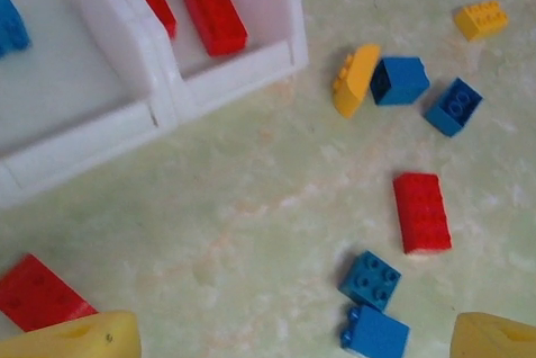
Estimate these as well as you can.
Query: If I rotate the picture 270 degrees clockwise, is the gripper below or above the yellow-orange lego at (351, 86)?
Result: below
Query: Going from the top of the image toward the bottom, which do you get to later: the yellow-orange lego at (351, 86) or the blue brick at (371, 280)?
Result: the blue brick
